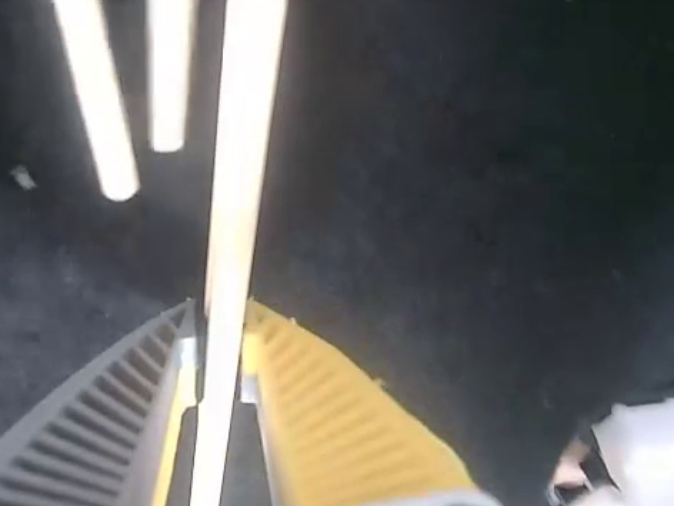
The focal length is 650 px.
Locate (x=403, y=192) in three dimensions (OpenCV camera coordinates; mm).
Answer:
(13, -12, 129)

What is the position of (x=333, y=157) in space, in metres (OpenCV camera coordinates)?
(-0.001, -0.018, 0.122)

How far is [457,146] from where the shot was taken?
126 mm

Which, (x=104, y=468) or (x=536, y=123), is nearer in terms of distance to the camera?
(x=104, y=468)

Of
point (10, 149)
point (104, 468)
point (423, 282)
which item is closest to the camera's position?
point (104, 468)

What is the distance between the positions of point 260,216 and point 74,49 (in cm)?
4.5

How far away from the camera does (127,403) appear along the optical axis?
0.096 metres

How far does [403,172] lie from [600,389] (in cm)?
8.7

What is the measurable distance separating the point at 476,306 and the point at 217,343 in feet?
0.200

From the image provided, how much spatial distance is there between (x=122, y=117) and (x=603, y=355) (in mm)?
127

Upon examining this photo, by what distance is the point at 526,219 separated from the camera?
0.456 ft

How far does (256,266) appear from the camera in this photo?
0.131 m

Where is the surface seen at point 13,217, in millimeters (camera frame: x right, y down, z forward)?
(-59, -6, 114)

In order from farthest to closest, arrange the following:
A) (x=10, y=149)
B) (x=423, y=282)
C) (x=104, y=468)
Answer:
(x=423, y=282) > (x=10, y=149) > (x=104, y=468)

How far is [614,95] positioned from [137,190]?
3.59 inches

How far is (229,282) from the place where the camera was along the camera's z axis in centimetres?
11.2

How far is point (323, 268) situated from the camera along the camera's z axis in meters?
0.134

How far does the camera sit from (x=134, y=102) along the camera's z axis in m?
0.108

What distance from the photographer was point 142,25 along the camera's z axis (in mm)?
102

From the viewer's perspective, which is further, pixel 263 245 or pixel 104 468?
pixel 263 245

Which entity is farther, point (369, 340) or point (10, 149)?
point (369, 340)

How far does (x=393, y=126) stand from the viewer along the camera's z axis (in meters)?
0.121
